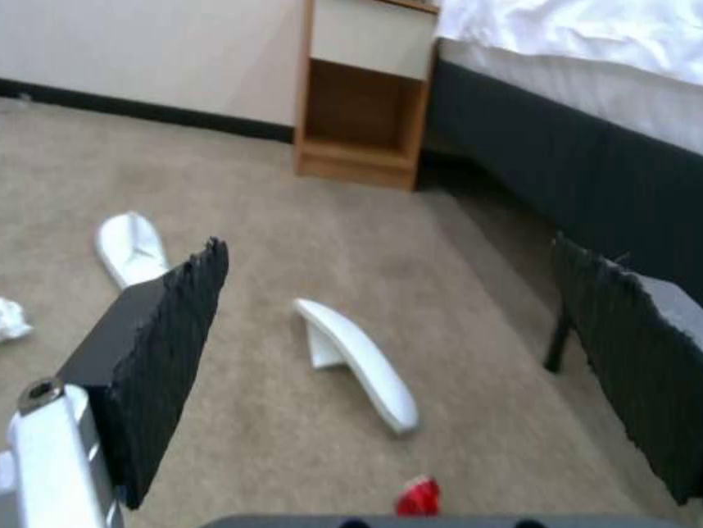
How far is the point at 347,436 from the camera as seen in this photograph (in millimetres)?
521

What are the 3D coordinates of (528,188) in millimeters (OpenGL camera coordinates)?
(338, 109, -756)

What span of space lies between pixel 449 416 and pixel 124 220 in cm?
67.3

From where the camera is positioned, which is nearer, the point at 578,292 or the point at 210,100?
the point at 578,292

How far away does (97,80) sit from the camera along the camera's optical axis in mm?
1387

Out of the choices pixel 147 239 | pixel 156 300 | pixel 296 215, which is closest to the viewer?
pixel 156 300

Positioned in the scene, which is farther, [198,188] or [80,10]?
[80,10]

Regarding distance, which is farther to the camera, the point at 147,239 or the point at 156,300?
the point at 147,239

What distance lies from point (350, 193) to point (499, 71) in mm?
499

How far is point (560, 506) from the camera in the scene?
19.39 inches

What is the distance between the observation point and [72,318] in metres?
0.61

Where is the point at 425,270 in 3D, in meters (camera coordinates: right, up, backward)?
(0.171, -0.009, -0.920)

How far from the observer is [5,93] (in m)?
1.36

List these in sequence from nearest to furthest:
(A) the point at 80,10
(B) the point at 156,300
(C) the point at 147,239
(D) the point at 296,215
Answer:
(B) the point at 156,300
(C) the point at 147,239
(D) the point at 296,215
(A) the point at 80,10

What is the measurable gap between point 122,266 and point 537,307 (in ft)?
2.69

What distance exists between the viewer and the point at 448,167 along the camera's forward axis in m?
1.64

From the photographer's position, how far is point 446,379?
640 mm

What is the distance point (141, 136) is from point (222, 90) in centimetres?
30.5

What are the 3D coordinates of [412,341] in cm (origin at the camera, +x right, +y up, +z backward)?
(10.8, -10.0, -70.2)

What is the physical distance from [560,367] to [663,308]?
0.70 meters

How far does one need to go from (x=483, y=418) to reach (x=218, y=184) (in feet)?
2.72

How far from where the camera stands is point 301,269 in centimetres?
82.9

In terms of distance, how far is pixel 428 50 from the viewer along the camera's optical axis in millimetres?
1194
